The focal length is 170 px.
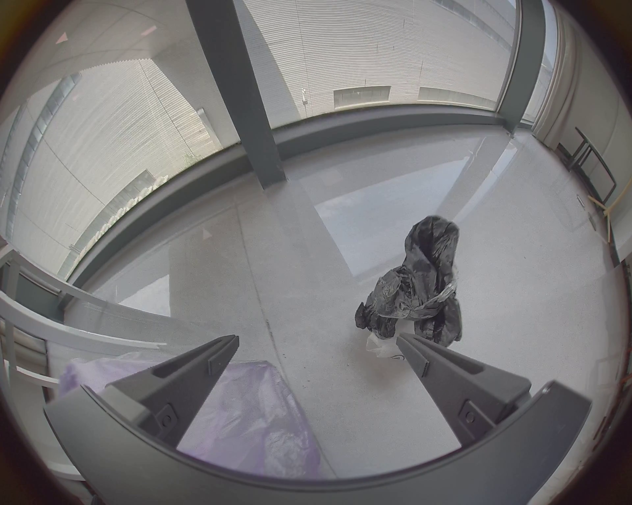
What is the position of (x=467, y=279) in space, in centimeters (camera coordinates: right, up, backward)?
(28.6, -5.1, -25.0)

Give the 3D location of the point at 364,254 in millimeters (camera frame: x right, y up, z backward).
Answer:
(89, -5, -301)

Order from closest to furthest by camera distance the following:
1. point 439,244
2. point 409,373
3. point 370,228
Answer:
point 439,244 → point 409,373 → point 370,228

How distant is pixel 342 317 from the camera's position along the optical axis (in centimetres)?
26.3

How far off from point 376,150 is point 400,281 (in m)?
0.42

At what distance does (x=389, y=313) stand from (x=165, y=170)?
62.2 centimetres

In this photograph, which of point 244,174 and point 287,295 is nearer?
point 287,295

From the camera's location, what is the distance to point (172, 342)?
25.0cm

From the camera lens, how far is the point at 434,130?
0.46 metres

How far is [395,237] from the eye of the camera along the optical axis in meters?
0.31

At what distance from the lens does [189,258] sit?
0.34 metres

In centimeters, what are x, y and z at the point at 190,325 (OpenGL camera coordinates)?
(-24.2, -14.2, -27.1)

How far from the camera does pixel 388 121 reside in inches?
16.53

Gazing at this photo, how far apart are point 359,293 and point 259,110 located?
0.37 meters

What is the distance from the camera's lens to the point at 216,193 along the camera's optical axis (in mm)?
417

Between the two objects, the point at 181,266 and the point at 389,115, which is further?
the point at 389,115

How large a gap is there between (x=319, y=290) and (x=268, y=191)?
0.878 feet

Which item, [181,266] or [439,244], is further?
[181,266]

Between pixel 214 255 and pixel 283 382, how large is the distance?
280 millimetres

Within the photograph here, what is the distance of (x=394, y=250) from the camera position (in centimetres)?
29.6

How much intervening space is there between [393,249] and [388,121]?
42.6 centimetres

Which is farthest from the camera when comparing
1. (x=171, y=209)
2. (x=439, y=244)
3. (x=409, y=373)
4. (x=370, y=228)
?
(x=171, y=209)

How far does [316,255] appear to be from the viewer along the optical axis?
1.023 ft
